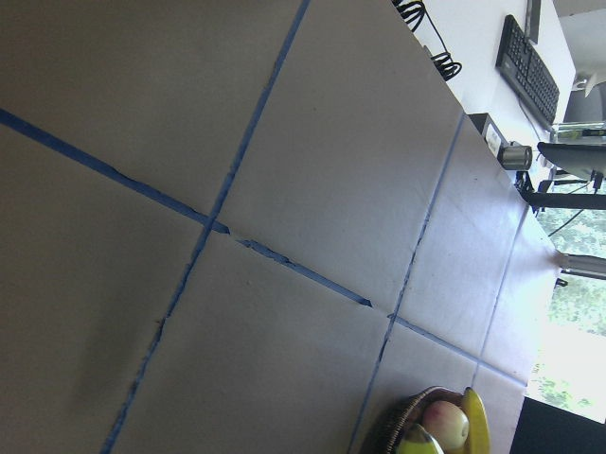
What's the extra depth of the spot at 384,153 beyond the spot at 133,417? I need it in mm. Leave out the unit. 232
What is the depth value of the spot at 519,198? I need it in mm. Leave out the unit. 1045
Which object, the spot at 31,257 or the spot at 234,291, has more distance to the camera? spot at 234,291
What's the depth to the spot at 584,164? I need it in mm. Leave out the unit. 1045
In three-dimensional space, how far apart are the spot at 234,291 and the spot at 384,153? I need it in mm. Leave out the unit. 315
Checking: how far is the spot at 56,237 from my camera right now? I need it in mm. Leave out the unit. 356
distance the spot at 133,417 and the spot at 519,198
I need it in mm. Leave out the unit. 954
